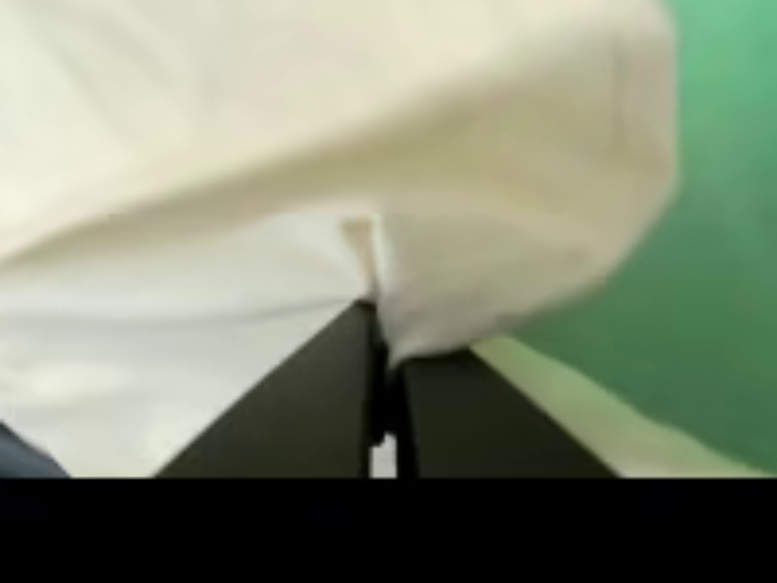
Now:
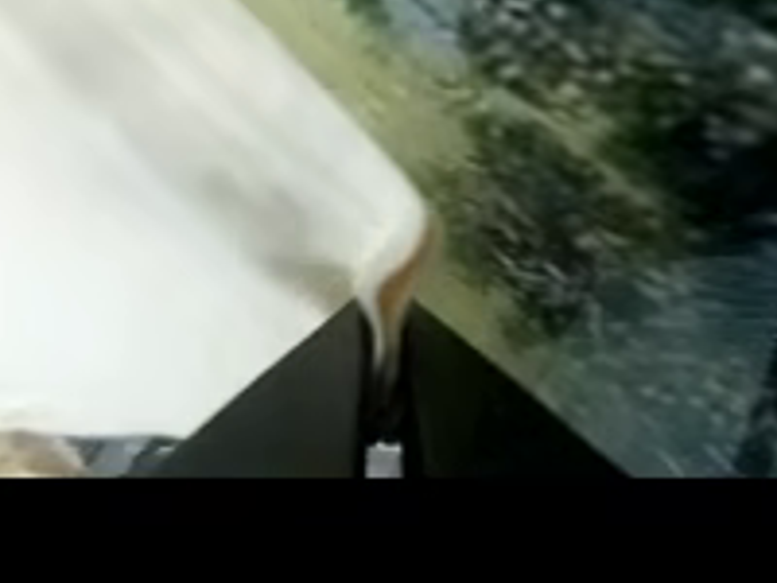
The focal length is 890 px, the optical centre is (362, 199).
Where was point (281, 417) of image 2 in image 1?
on the gripper
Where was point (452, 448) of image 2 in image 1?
on the gripper
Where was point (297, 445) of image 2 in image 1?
on the gripper
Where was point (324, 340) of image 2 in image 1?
on the gripper
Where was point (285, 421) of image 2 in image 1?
on the gripper
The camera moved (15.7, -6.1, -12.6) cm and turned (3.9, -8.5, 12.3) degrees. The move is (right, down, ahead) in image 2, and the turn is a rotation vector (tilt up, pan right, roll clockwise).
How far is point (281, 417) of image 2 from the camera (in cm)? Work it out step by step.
In image 1: it moves with the camera, so can't triangulate
Estimated depth ≈ 11.1 cm
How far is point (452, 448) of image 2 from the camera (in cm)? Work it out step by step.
In image 1: it moves with the camera, so can't triangulate
Estimated depth ≈ 10.5 cm
